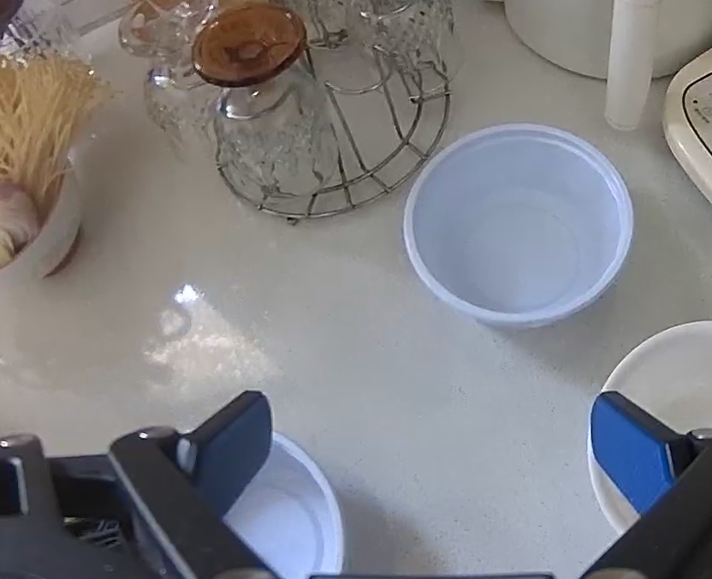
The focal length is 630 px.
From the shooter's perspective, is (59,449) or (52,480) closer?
(52,480)

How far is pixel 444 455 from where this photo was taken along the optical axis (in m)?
0.321

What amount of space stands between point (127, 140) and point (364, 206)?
0.221m

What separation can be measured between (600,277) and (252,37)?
0.685 ft

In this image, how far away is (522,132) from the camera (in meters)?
0.338

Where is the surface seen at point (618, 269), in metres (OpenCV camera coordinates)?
(0.126, -0.009, 0.288)

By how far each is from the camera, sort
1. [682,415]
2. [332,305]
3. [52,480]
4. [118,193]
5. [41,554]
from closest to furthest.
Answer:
[41,554] → [52,480] → [682,415] → [332,305] → [118,193]

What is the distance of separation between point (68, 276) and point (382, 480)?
0.906 feet

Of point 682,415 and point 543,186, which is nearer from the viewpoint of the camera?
point 682,415

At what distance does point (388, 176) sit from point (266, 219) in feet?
0.277

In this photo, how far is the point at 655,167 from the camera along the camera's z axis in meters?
0.356

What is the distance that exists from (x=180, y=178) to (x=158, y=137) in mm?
52

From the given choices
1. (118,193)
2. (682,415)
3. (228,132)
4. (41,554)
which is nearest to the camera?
(41,554)

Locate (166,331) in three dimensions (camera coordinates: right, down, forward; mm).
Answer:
(-122, 28, 396)

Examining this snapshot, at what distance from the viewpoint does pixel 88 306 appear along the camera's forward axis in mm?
422

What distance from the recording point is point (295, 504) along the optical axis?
33.0 cm

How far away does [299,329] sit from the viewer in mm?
373

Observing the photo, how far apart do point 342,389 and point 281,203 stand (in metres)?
0.134

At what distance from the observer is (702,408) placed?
0.291 metres

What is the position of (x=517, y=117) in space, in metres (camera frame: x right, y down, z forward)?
(0.105, -0.113, 0.396)

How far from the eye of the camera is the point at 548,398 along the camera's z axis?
12.58 inches

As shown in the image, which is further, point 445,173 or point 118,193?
point 118,193

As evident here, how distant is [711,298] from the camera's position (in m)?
0.315
